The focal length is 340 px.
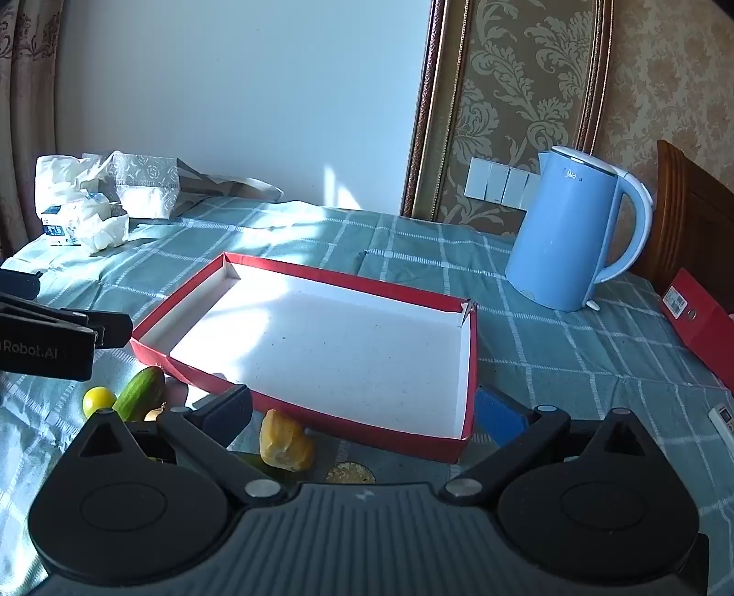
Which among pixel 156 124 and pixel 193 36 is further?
pixel 156 124

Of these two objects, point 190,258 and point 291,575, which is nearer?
point 291,575

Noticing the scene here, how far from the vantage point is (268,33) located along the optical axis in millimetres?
607

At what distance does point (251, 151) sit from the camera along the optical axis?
782mm

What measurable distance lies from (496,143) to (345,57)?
38.5 cm

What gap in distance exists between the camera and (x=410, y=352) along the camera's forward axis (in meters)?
0.350

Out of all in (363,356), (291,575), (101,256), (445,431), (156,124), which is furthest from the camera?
(156,124)

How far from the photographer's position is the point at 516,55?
51.7 centimetres

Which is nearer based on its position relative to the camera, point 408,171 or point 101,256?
point 101,256

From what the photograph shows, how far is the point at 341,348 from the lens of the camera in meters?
0.344

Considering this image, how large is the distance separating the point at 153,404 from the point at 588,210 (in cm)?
55.3

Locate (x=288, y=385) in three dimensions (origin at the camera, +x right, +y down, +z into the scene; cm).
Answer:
(-6.7, 7.2, 29.8)

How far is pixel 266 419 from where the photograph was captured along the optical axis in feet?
0.758

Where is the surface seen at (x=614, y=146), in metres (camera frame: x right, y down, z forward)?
(0.623, -0.394, 0.613)

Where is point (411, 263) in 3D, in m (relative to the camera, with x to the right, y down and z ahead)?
(0.073, -0.064, 0.517)

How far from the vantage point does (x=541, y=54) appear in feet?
1.651

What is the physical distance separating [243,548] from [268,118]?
87.4 centimetres

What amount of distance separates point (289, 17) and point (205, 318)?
2.384 feet

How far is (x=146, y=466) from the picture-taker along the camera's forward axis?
2.16 inches

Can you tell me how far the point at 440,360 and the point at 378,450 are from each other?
0.413 ft

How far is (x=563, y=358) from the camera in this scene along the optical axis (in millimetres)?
372

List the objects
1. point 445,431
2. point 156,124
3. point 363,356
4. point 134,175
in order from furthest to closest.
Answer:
point 156,124 → point 134,175 → point 363,356 → point 445,431

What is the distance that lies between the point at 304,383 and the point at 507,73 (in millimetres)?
694
